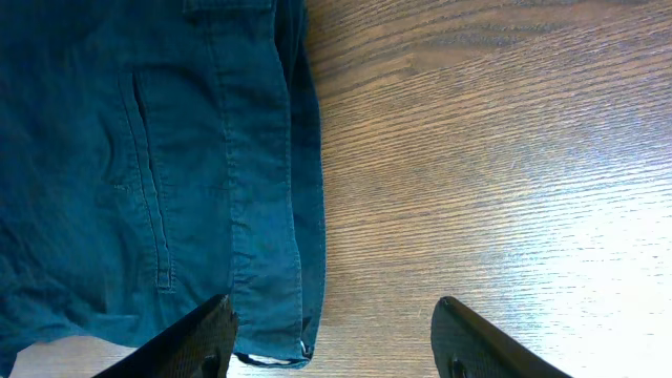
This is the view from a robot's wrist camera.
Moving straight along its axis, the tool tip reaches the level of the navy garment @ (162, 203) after 12.1 cm.
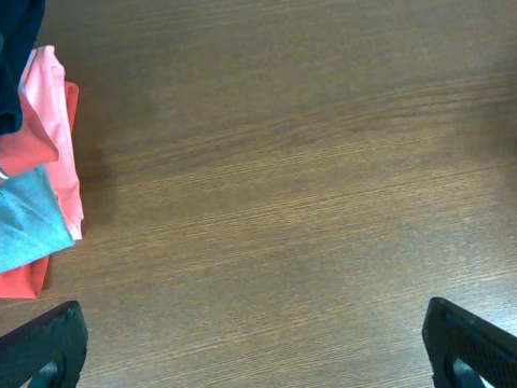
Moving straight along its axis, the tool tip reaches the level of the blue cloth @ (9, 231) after 16.1 cm.
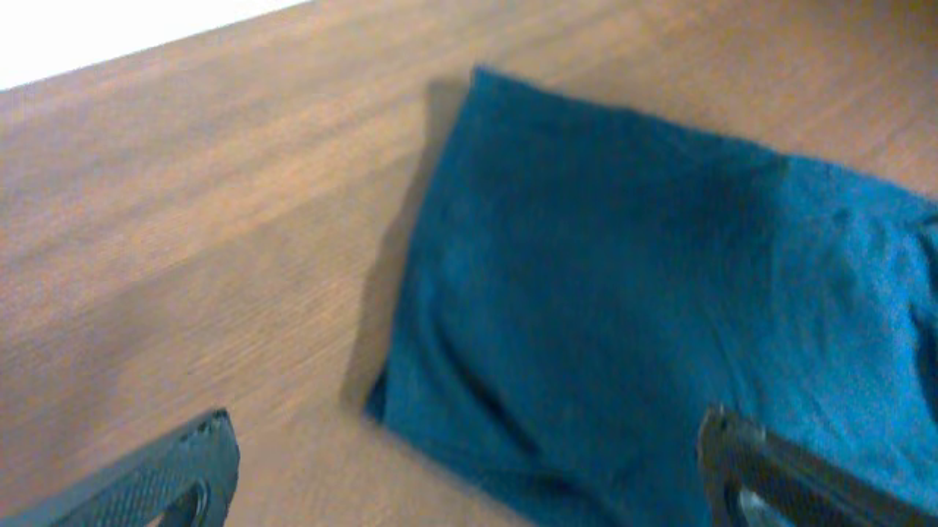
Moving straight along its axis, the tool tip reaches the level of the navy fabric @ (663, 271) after 19.8 cm.
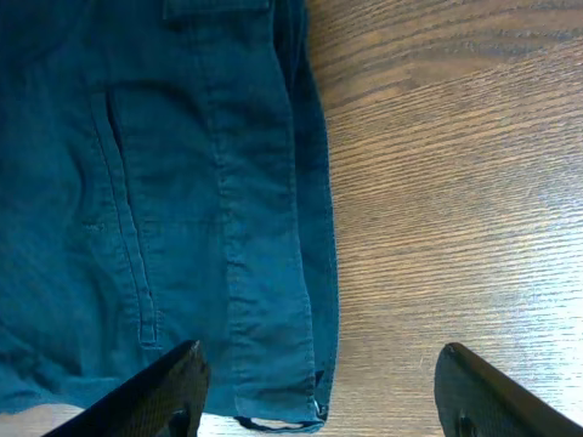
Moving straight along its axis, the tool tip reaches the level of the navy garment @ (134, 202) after 13.0 cm.
